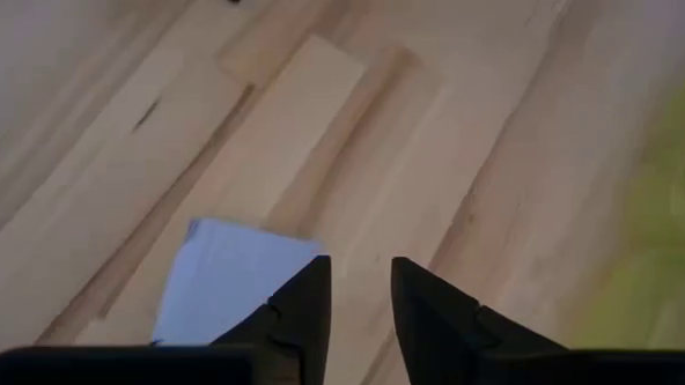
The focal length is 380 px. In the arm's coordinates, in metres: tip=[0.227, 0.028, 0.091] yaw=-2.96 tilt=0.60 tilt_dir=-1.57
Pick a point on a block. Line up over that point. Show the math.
Block: at (230, 288)
Spot straight below the gripper: (327, 289)
Error right in the image ~ -0.053 m
Error up in the image ~ 0.001 m
Image right, in the arm's axes = (cos(yaw), sin(yaw)) = (cos(-2.96), sin(-2.96)) = (-0.984, -0.181)
Image up, in the arm's axes = (-sin(yaw), cos(yaw)) = (0.181, -0.984)
Move = error right * image right + error up * image up = -0.053 * (-0.984, -0.181) + 0.001 * (0.181, -0.984) = (0.052, 0.009) m
Target = tip + move = (0.227, 0.028) + (0.052, 0.009) = (0.279, 0.037) m
Length of the move = sqrt(0.052**2 + 0.009**2) = 0.053 m
Already lined up (within 0.02 m)? 0.053 >= 0.02, so no
